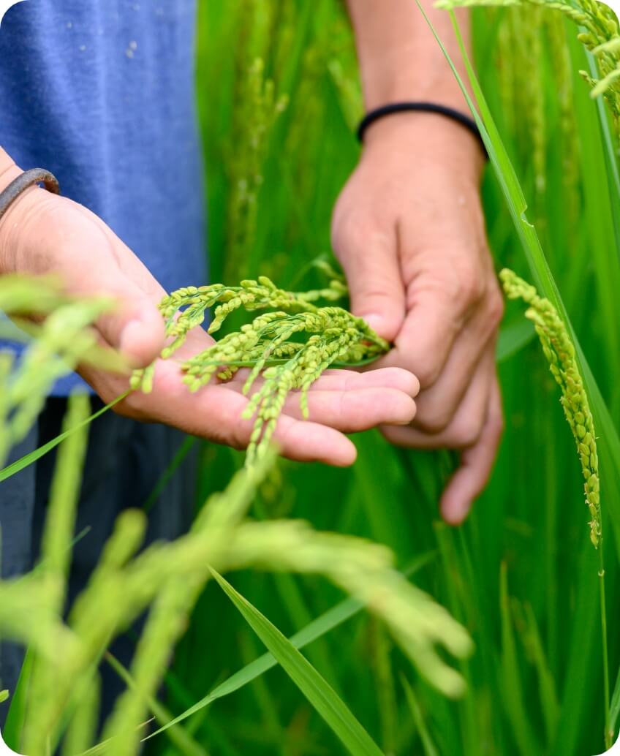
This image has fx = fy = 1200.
| the rice leaf at x=293, y=640 or the black elastic hair tie at x=420, y=108 farther away | black elastic hair tie |
